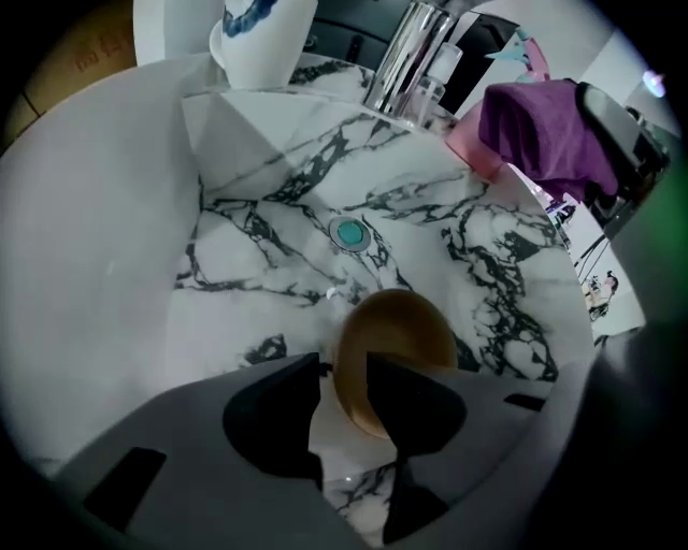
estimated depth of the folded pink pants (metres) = not in frame
pixel of the drain = (350, 232)
spatial distance the spot at (345, 247) to the spot at (418, 171) (metres) = 0.131
camera-to-marble sink located at (269, 203) distance (metres) = 0.190
